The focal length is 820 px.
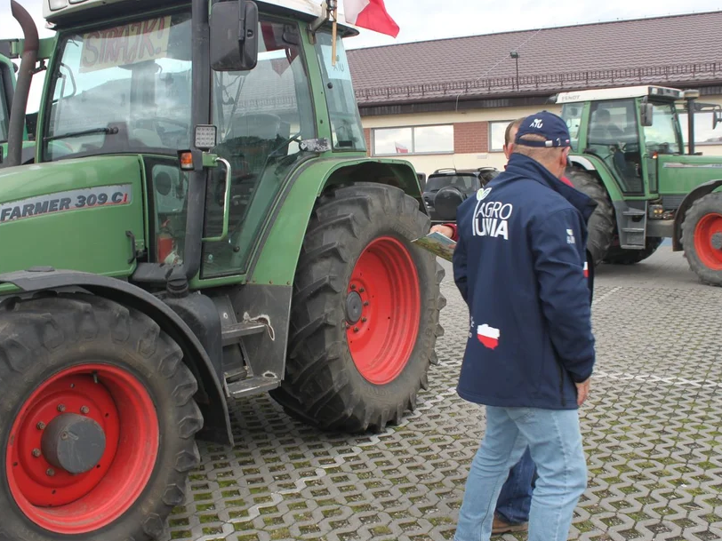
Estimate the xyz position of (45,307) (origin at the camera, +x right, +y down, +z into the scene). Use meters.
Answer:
(-1.16, 0.14, 2.99)

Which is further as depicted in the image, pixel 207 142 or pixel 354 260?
pixel 354 260

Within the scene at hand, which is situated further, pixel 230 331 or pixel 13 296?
pixel 230 331

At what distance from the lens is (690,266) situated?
10.6m

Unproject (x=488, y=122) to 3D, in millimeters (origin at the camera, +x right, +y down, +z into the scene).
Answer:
(3576, -4167, 22955)

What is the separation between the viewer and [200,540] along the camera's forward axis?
3.42 metres

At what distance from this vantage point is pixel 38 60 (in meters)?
4.26

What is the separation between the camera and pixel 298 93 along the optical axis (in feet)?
15.0

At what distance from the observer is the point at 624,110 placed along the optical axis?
36.7ft

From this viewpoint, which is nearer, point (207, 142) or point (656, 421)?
point (207, 142)

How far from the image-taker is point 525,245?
2.75 metres

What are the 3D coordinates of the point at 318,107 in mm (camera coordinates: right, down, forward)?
(-242, -938, 4666)

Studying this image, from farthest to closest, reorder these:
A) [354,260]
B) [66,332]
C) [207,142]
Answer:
[354,260], [207,142], [66,332]

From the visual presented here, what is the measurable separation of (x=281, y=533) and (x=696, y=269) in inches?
334

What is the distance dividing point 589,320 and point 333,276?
1.78 m

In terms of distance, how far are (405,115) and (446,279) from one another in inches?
516

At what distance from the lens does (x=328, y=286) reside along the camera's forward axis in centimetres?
424

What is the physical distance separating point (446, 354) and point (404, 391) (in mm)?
1956

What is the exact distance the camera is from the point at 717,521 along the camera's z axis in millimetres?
3581

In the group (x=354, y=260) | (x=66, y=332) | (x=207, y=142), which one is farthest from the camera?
(x=354, y=260)

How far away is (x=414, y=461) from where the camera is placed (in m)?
4.32

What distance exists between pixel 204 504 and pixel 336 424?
95 centimetres

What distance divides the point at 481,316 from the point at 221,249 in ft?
5.56
